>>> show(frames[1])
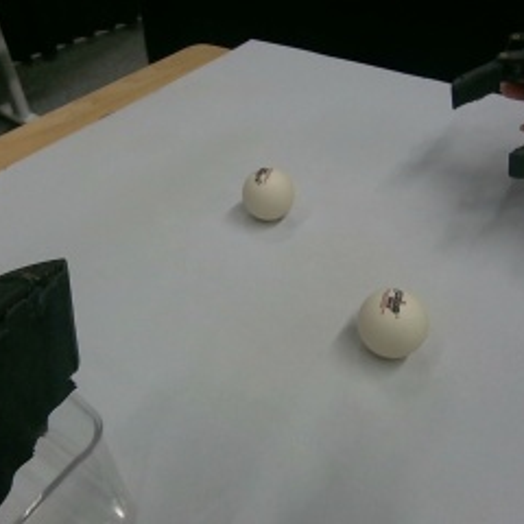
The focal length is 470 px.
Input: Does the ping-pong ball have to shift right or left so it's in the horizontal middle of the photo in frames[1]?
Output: left
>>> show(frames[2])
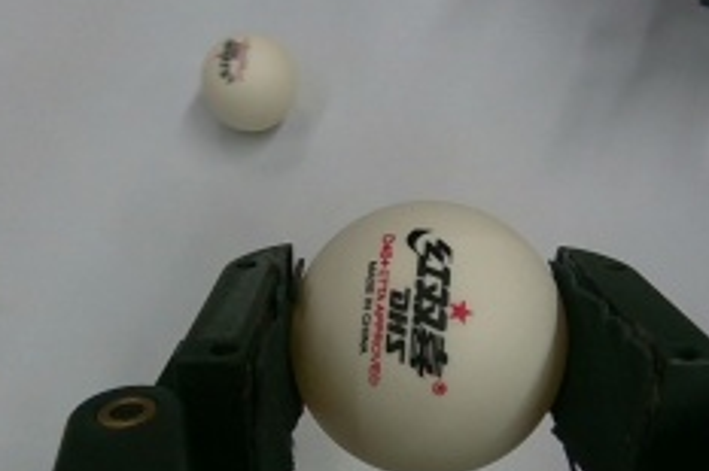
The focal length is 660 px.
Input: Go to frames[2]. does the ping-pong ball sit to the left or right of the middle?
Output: left
